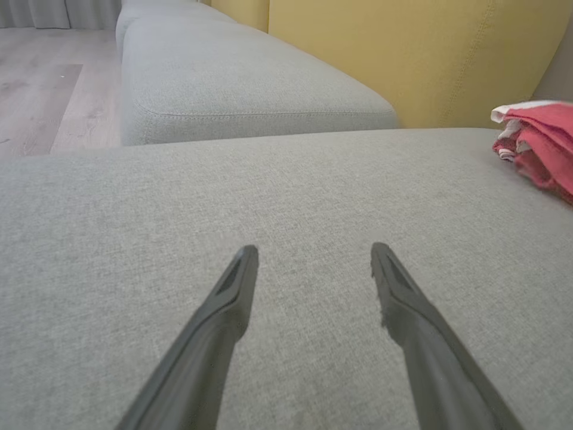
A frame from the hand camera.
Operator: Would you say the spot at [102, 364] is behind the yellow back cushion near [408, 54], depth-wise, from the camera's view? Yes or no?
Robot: No.
